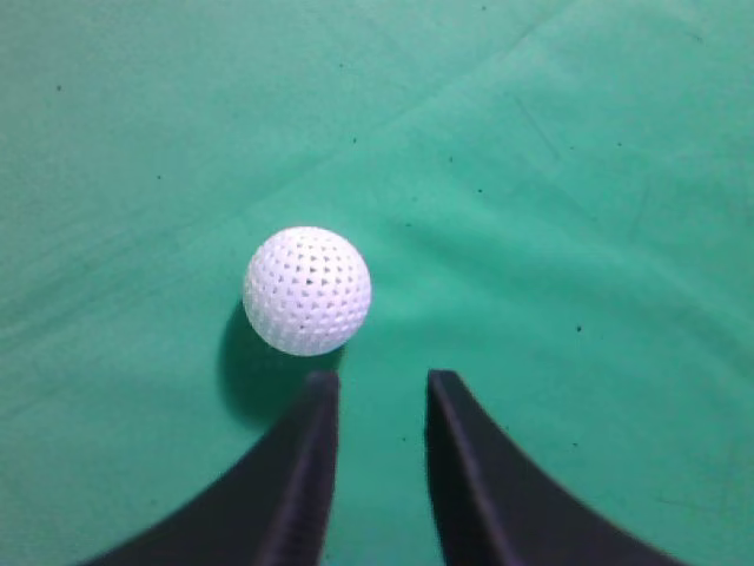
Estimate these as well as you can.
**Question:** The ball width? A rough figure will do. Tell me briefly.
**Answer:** Roughly 4 centimeters.

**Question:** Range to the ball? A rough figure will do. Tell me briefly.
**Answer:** 17 centimeters from the camera.

